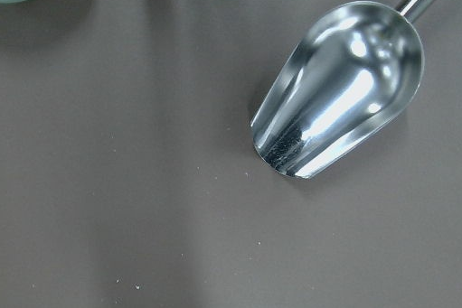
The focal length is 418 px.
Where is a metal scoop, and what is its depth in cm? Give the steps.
Location: (341, 84)
Edges: (302, 38), (398, 114)
Span in pixels = √((398 − 302)² + (114 − 38)²) = 122 px
Actual span ≈ 9.9 cm
Depth = focal length × actual span ÷ span in pixels = 418 × 9.9 ÷ 122 = 33.9 cm
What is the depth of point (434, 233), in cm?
36.5
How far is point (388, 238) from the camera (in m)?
0.368
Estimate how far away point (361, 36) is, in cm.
33.9
